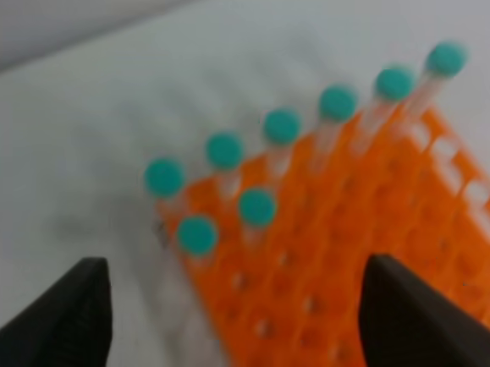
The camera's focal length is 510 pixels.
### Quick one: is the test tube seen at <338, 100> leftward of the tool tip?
No.

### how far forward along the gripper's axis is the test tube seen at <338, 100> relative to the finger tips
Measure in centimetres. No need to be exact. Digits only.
18

